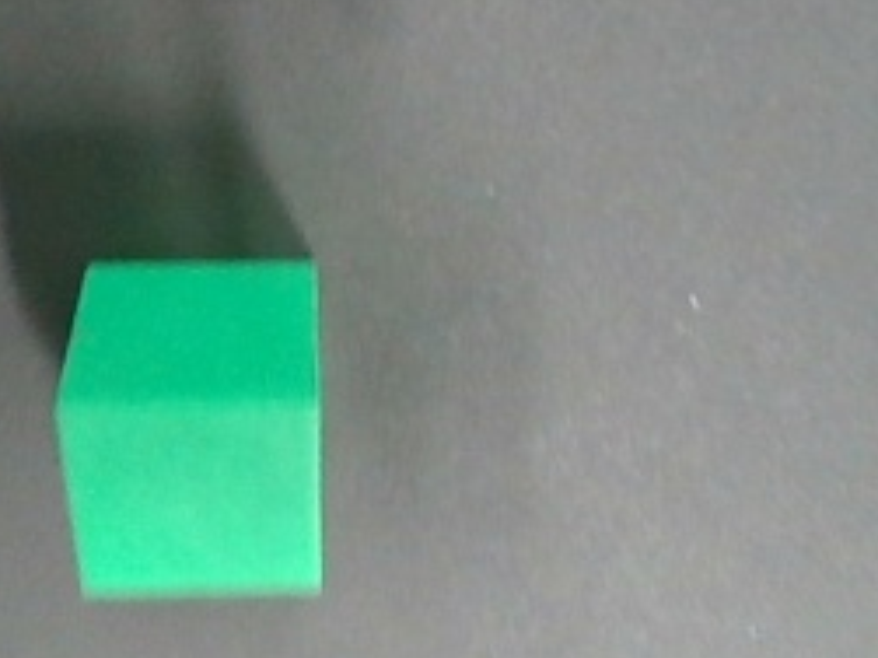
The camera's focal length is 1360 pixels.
Judging by the image, how wide do you think the green cube located at (190, 376) is, in inches?
1.4 inches
Distance of the green cube located at (190, 376) from the lens?
A) 7.1 inches
B) 11.3 inches
A
